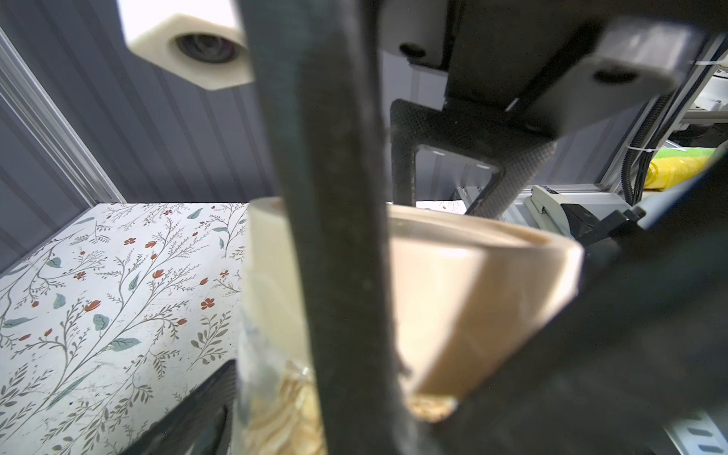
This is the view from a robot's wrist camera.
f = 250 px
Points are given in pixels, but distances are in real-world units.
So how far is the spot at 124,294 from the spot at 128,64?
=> approximately 32.4 cm
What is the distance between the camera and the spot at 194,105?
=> approximately 42.5 cm
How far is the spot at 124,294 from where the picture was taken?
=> approximately 34.1 cm
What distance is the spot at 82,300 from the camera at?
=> approximately 33.6 cm
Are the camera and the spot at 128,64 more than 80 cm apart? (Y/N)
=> N
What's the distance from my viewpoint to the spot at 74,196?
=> approximately 49.1 cm
